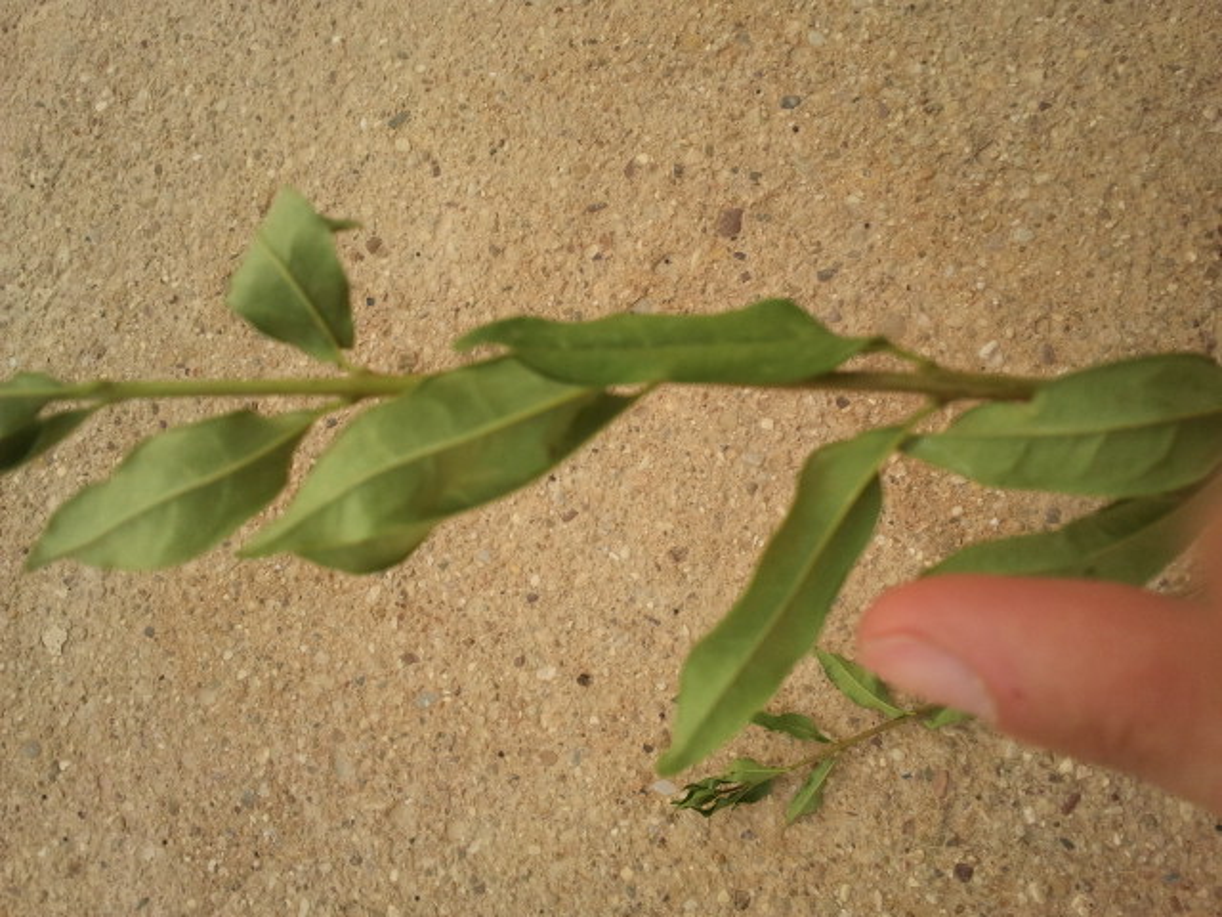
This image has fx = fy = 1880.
Q1. What's the physical length of the small green leaflet at pixel 678,346? Answer in centimeters. Answer in JSON.
A1. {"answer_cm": 4.4}

Q2. i need the depth for the plant stem at pixel 230,388
Answer in centimeters. Answer in JSON.
A2. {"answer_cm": 20.5}

Q3. how far is it the small green leaflet at pixel 678,346 to the plant stem at pixel 230,388
Answer in centimeters. Answer in JSON.
A3. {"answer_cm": 4.9}

